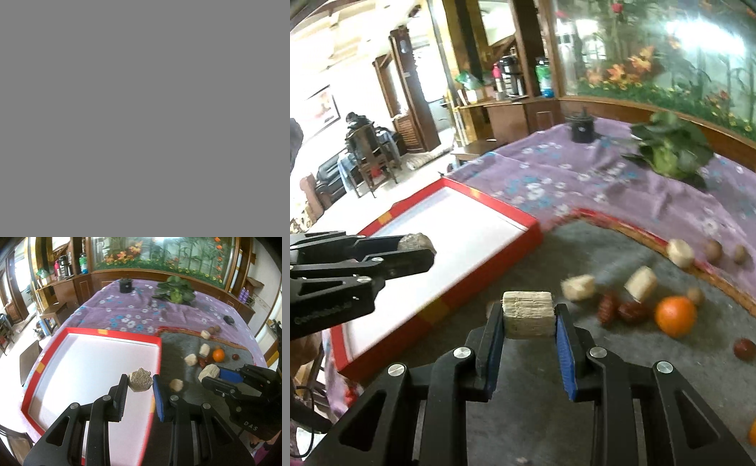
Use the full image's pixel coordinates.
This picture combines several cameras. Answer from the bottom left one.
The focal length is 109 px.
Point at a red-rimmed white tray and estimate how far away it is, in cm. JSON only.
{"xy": [113, 335], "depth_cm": 24.3}
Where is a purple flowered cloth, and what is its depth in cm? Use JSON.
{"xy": [141, 314], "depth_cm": 33.6}
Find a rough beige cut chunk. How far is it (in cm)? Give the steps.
Location: (140, 381)
Edges: (136, 369), (143, 391)
Apparent span = sqrt((143 - 136)^2 + (391 - 369)^2) = 23 px
Actual span: about 2.5 cm
Distance = focal length * actual span / apparent span = 109 * 2.5 / 23 = 11.8 cm
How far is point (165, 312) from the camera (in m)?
0.354
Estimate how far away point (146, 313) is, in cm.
34.1
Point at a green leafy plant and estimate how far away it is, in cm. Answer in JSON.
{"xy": [176, 293], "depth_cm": 36.4}
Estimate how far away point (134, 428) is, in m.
0.138
